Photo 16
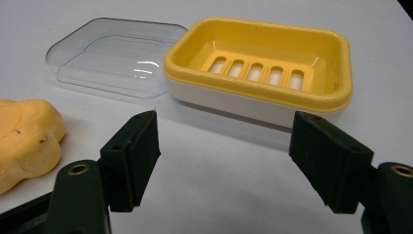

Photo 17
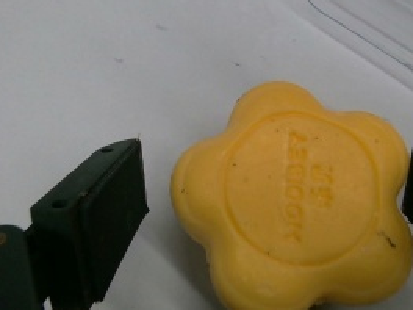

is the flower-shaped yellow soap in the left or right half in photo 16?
left
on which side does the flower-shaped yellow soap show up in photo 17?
right
